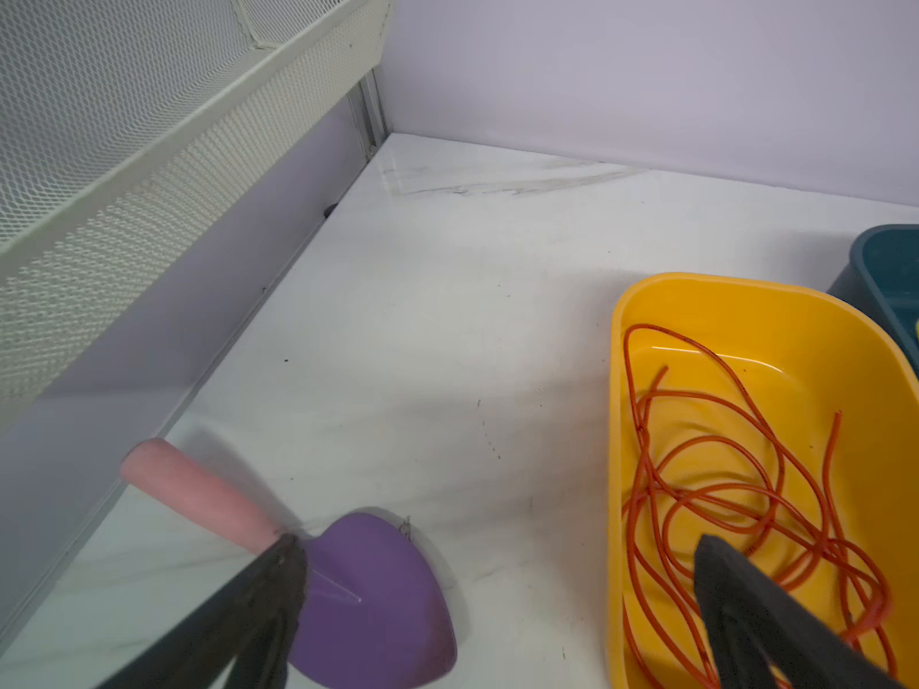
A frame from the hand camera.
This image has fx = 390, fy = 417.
From the end effector fingertips to the purple scoop at x=374, y=596 it is 151 millimeters.
